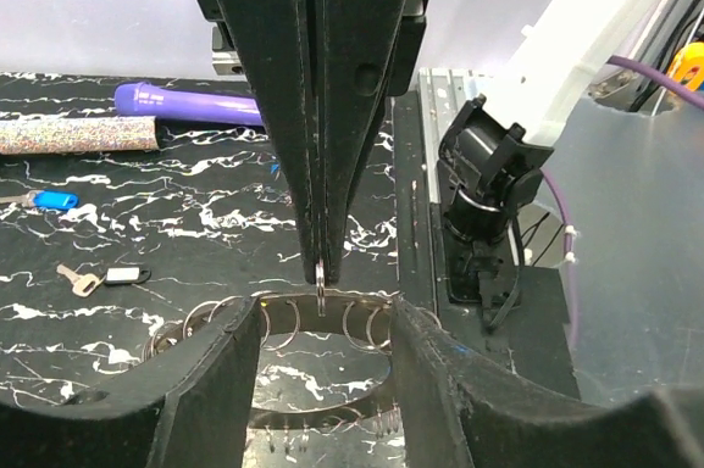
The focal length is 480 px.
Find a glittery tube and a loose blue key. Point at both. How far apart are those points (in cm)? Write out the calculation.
Glittery tube: at (60, 135), depth ~ 55.6 cm
Loose blue key: at (53, 201), depth ~ 53.0 cm
Difference in the image plane ~ 8.0 cm
Depth difference = 55.6 - 53.0 = 2.6 cm
Straight-line distance = sqrt(difference in the image plane**2 + depth difference**2) = sqrt(8.0**2 + 2.6**2) = 8.4 cm
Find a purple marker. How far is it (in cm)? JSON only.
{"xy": [187, 101], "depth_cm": 59.3}
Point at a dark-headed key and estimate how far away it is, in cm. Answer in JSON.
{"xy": [109, 277], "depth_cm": 47.1}
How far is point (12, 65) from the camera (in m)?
0.719
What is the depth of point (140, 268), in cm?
48.1
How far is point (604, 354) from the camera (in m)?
0.439
